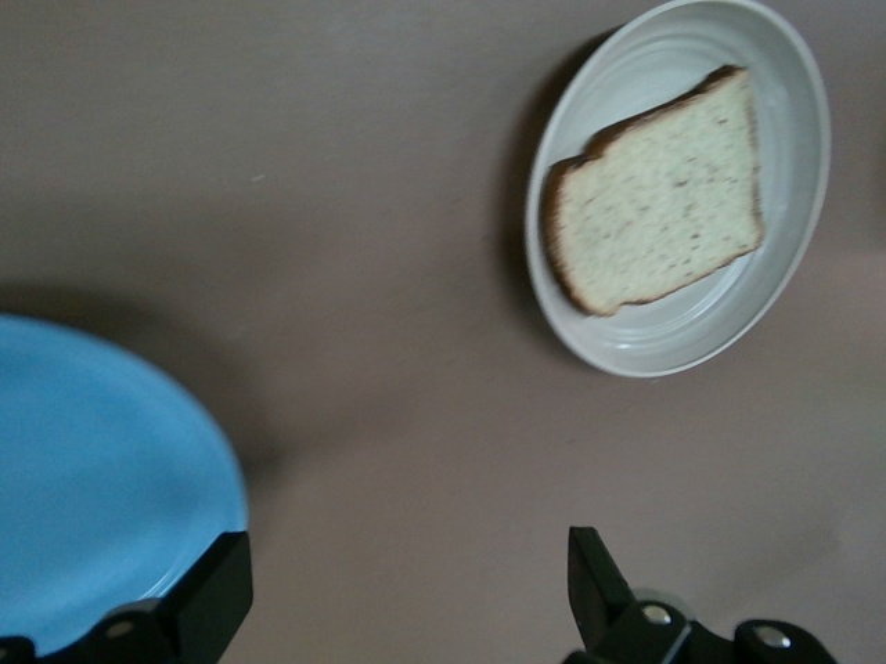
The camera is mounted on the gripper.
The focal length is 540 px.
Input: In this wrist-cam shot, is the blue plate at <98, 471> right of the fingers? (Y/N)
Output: N.
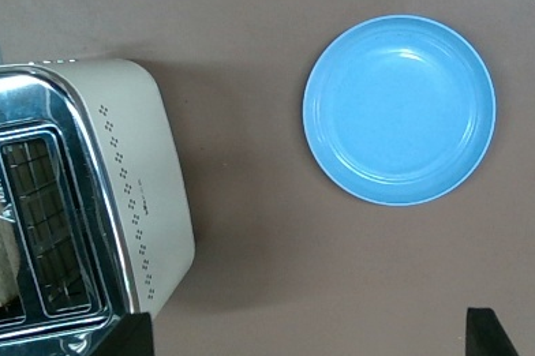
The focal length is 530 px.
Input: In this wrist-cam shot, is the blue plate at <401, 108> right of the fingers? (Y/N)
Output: Y.
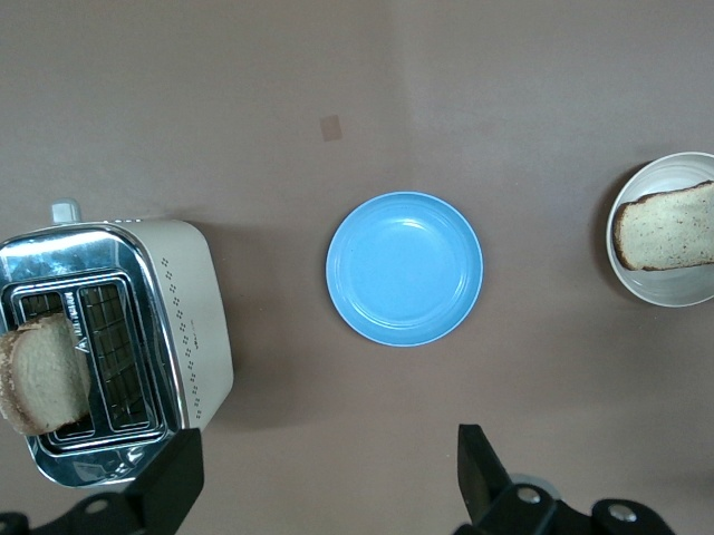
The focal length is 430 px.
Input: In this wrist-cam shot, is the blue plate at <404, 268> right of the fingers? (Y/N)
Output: Y.
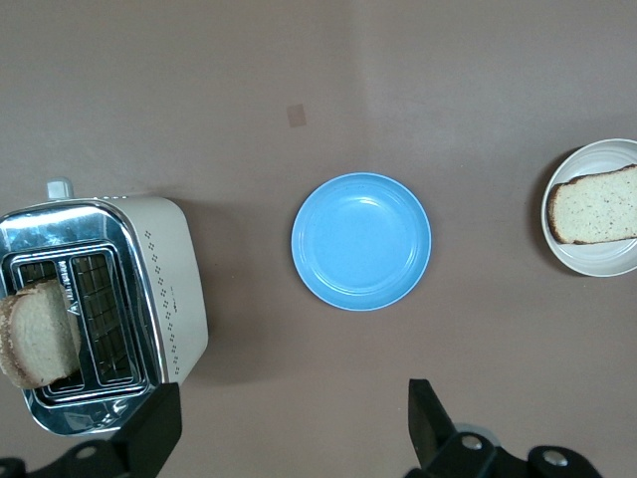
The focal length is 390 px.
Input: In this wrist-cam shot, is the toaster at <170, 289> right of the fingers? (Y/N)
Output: N.
